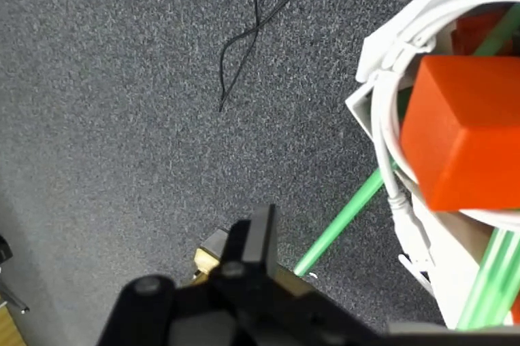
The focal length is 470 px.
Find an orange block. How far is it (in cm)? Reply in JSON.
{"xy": [490, 128], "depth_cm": 17.3}
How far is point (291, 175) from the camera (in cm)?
158.9
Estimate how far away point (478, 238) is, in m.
0.273
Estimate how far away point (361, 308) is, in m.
1.757
